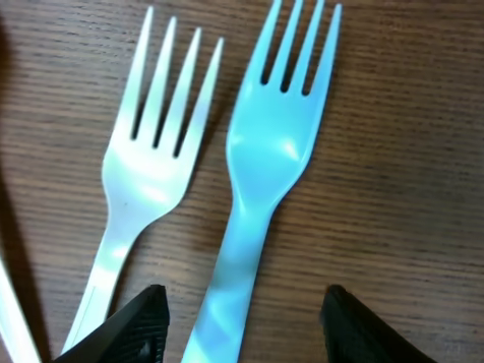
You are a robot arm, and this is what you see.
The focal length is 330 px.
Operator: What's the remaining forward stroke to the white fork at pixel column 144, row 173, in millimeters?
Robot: 24mm
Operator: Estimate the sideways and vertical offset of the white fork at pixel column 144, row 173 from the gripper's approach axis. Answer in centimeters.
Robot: Left: 3.2cm / up: 3.0cm
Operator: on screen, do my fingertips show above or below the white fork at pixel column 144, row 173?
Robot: Below
